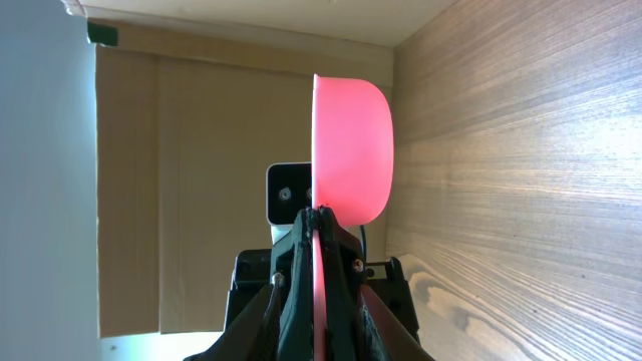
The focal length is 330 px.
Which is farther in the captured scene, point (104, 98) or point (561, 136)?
point (104, 98)

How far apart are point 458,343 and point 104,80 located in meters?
0.95

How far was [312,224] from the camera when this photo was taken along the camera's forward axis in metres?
0.11

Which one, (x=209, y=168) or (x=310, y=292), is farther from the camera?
(x=209, y=168)

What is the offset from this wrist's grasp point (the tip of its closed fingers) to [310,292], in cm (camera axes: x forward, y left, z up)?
(1.9, 0.2, -0.4)

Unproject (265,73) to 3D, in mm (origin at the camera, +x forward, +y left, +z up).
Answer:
(829, 133, 271)

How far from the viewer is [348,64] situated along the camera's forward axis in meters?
0.87

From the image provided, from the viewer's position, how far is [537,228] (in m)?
0.47

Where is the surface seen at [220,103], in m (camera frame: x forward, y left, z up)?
(0.814, 0.244, 0.191)

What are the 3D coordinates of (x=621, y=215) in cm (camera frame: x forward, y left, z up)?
(37.3, -35.2, -4.1)

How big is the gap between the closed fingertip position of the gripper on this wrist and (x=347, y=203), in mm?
45

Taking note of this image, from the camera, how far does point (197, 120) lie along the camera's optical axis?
2.642 feet

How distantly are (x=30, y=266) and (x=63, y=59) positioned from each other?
1.07 metres

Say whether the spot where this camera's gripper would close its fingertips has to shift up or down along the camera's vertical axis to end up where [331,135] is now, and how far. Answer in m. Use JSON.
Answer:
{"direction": "up", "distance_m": 0.052}

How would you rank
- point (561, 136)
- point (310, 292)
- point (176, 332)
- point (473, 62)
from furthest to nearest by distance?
point (176, 332)
point (473, 62)
point (561, 136)
point (310, 292)

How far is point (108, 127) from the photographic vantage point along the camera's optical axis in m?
0.76

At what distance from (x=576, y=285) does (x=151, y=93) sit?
0.89 meters

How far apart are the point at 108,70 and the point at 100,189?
0.28m

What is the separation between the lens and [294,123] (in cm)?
86.0

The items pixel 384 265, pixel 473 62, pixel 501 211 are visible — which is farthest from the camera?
pixel 473 62

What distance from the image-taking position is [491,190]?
56.4 cm

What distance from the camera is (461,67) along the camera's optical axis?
2.121 feet

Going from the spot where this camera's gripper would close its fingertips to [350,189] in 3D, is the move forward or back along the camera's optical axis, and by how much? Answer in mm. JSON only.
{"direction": "forward", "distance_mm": 34}

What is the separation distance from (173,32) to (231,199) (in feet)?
1.40

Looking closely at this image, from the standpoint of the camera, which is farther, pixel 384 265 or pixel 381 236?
pixel 381 236

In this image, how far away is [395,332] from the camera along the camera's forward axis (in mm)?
65

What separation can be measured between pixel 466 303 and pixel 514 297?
0.374 ft
